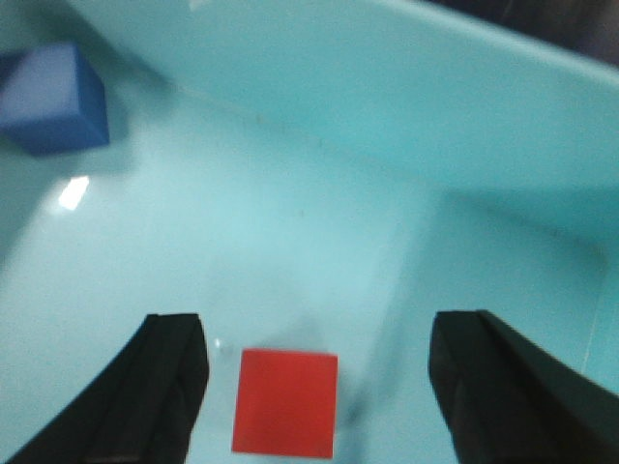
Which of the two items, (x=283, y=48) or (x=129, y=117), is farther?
(x=129, y=117)

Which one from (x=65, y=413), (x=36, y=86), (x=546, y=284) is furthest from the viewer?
(x=546, y=284)

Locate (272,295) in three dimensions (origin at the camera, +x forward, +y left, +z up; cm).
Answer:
(22.0, 1.8, -3.7)

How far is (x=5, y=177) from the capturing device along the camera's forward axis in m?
0.226

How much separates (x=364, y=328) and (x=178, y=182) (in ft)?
0.366

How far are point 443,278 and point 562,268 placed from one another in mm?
57

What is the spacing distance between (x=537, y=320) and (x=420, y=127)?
108 mm

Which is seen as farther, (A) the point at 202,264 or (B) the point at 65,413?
(A) the point at 202,264

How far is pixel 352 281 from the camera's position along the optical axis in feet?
0.733

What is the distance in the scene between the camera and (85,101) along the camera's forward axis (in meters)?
0.209

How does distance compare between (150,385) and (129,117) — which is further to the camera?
(129,117)

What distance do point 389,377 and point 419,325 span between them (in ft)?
0.089

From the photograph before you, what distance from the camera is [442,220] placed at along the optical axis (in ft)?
0.766

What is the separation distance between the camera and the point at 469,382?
0.289 ft

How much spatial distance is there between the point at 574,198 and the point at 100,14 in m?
0.214

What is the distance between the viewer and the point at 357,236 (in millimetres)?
230

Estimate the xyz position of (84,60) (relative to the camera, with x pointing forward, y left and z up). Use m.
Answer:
(0.218, 0.102, 0.070)

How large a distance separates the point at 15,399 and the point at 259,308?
0.108 m

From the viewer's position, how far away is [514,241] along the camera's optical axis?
0.233 m

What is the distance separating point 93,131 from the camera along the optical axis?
0.214 m

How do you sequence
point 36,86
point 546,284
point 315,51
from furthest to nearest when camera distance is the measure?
point 546,284 > point 36,86 > point 315,51

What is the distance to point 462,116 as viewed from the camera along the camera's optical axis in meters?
0.174

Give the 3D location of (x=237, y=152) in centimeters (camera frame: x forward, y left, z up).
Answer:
(23.8, 3.6, 3.2)
